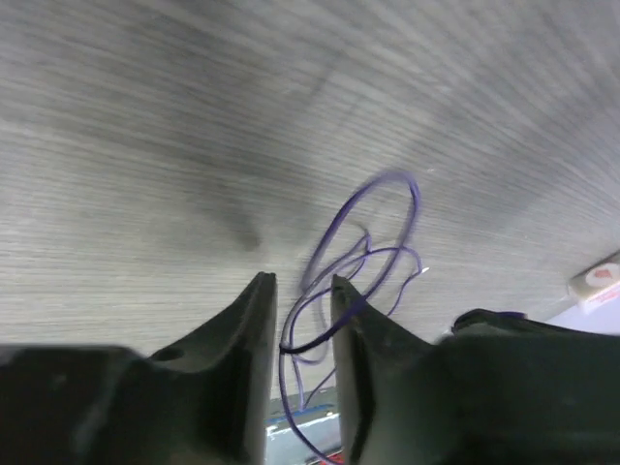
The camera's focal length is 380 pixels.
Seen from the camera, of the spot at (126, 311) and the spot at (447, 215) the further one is the spot at (447, 215).
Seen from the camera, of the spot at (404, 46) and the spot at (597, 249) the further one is the spot at (597, 249).
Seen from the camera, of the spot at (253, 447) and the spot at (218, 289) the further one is the spot at (218, 289).
